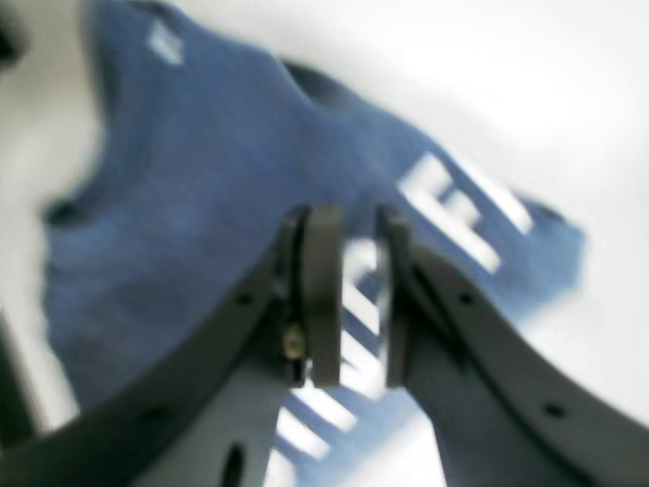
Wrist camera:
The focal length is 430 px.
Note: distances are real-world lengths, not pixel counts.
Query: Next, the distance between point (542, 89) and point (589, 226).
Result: Approximately 61 mm.
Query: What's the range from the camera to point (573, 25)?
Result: Approximately 173 mm.
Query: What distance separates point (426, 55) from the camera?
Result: Approximately 203 mm.
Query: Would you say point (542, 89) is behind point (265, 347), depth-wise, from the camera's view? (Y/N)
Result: Y.
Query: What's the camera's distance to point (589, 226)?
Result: Approximately 155 mm.
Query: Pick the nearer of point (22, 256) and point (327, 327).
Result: Point (327, 327).
